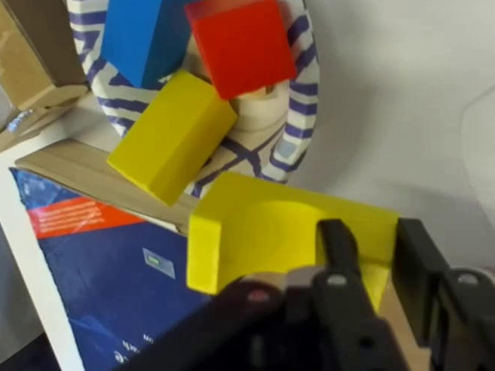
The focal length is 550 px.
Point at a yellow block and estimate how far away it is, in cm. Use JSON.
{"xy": [178, 132], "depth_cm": 26.8}
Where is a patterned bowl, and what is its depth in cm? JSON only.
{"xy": [261, 150], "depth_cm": 27.1}
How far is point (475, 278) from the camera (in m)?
0.129
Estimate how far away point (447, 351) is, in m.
0.129
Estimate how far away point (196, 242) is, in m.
0.176
